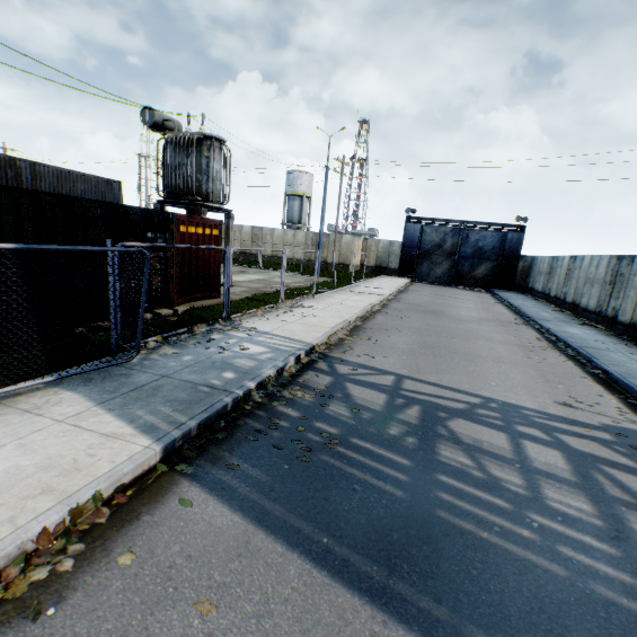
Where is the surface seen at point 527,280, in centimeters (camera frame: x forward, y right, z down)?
(3330, 1966, -358)

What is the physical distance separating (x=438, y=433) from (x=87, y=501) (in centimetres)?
463

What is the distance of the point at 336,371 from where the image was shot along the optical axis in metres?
8.03

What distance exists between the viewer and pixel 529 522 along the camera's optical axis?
3791 millimetres

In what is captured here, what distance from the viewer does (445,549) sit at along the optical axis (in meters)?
3.35

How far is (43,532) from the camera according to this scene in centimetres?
307

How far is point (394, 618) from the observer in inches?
105

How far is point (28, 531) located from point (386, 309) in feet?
50.7

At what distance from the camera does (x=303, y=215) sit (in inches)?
2172

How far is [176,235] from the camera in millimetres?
11842

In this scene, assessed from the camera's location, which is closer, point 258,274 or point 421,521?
point 421,521

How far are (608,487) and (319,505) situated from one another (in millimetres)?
3893

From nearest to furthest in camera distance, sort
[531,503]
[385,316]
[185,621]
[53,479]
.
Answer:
[185,621], [53,479], [531,503], [385,316]

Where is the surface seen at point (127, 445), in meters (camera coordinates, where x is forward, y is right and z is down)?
(4.29, -2.23, 1.51)

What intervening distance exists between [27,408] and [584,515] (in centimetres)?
711

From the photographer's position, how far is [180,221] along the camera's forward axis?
39.3 ft

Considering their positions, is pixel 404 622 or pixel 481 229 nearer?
pixel 404 622

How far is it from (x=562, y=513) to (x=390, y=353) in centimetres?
607

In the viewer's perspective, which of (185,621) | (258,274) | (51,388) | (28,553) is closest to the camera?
(185,621)

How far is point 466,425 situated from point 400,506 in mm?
2624

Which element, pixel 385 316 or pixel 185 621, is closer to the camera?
pixel 185 621

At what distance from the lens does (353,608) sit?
8.94 feet

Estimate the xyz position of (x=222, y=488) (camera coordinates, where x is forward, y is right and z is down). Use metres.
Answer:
(3.97, -1.05, 1.89)
